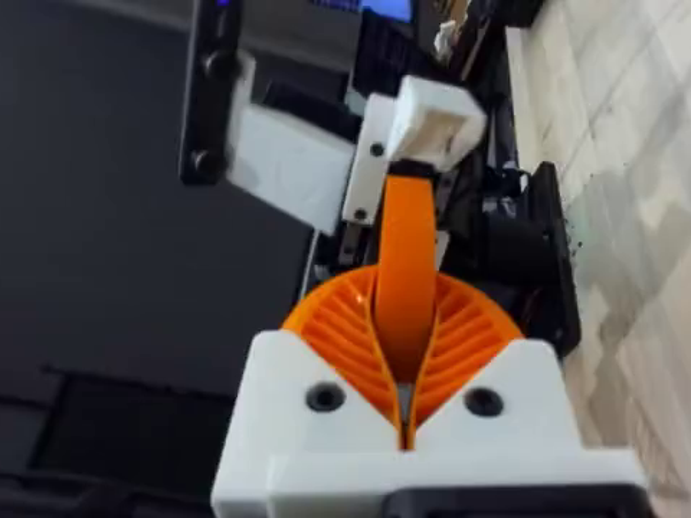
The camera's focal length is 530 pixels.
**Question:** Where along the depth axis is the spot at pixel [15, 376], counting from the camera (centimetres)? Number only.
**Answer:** 228.0

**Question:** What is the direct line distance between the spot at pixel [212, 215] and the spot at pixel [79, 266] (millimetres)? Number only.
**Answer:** 676

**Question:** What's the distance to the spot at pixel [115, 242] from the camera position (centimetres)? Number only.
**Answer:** 271.4

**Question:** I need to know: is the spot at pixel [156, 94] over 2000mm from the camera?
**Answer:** yes

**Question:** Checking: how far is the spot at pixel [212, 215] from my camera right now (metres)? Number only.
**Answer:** 2.909

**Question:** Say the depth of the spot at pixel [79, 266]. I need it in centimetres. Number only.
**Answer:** 260.7

